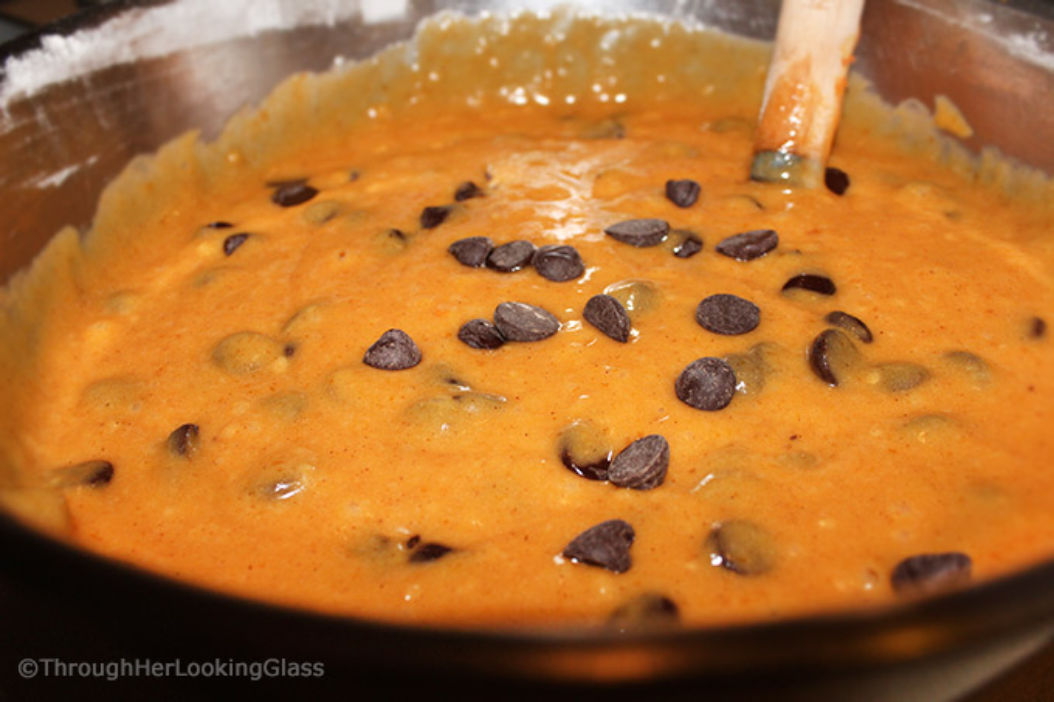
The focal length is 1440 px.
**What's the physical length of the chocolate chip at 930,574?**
At full length, the chocolate chip at 930,574 measures close to 1.0 centimetres.

